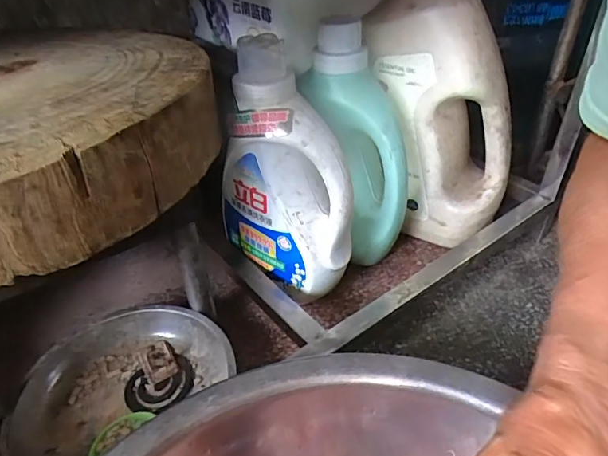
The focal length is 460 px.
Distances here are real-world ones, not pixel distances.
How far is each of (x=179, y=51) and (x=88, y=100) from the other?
5.31 inches

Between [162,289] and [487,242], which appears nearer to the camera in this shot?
[487,242]

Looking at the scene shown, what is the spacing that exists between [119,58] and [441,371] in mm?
411

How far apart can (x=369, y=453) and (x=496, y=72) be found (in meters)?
0.426

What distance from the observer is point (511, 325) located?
541 mm

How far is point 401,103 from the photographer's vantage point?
1.856 feet

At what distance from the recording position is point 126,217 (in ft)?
1.165

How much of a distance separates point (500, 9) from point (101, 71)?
1.810 feet

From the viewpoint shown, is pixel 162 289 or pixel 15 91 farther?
pixel 162 289

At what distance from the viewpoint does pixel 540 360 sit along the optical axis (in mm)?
244

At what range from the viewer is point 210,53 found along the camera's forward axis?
2.224ft

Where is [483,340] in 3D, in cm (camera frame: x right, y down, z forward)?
(20.3, 12.7, 52.3)

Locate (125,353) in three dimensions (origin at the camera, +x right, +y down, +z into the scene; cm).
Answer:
(-20.4, 14.3, 52.4)

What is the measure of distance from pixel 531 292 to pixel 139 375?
47.9 cm

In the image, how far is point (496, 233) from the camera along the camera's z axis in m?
0.565

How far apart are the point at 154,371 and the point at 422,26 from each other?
478mm

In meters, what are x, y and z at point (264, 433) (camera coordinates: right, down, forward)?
(-0.031, 0.161, 0.363)

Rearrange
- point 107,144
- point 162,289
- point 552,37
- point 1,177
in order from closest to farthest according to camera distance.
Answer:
point 1,177 < point 107,144 < point 162,289 < point 552,37

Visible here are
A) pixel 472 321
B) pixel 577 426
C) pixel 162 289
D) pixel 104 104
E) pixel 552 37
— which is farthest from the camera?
pixel 552 37

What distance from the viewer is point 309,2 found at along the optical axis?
0.549 m

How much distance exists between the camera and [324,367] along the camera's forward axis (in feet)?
1.167

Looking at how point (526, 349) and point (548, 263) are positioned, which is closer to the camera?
point (526, 349)

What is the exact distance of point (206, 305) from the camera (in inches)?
20.55
